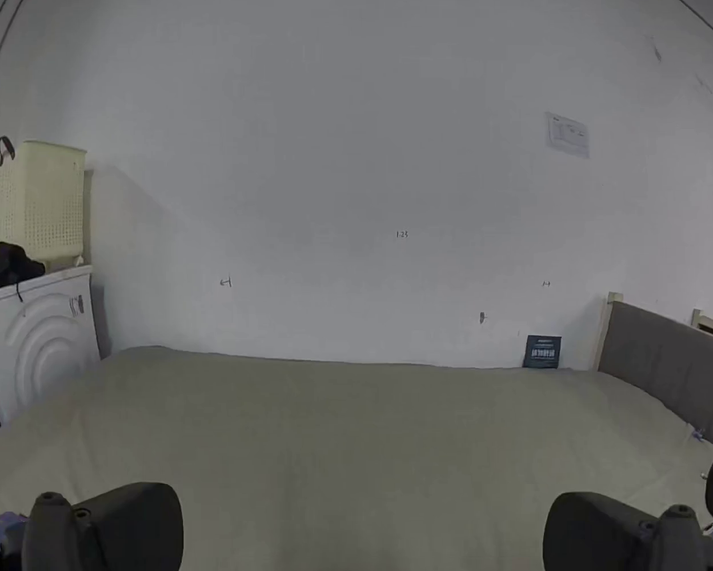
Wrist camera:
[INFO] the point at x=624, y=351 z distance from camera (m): 0.965
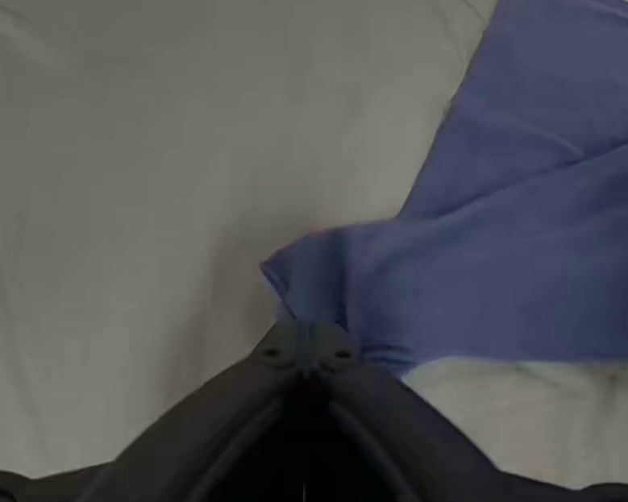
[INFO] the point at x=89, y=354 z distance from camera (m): 0.201
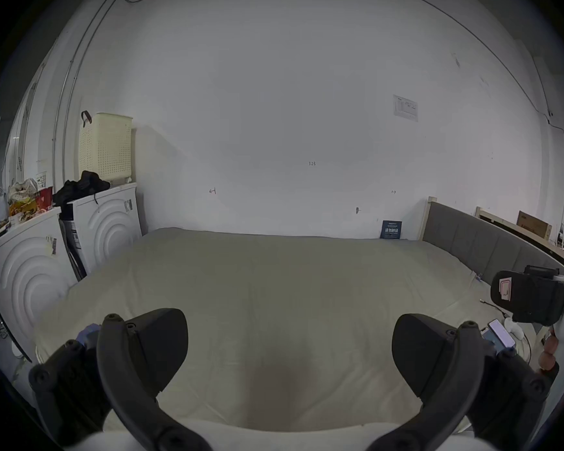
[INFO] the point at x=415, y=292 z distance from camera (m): 0.580
